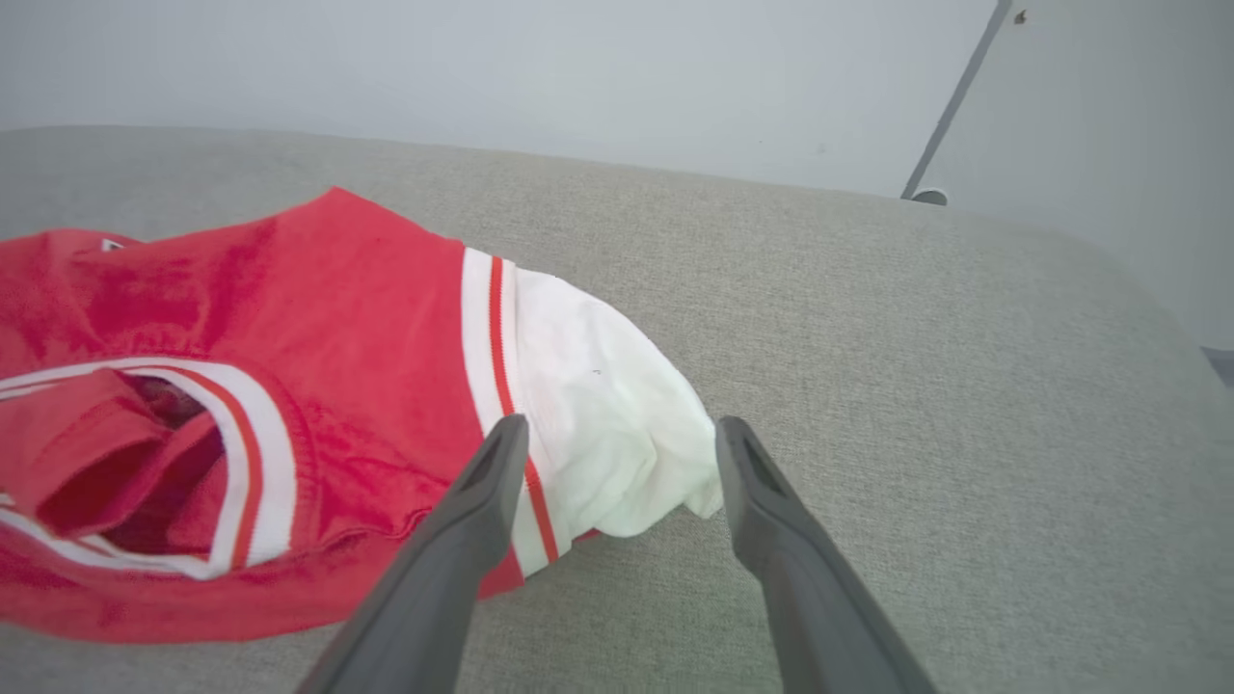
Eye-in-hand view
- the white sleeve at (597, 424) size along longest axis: 8.1 centimeters
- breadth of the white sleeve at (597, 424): 5.0 centimeters
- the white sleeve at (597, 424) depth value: 14.0 centimeters
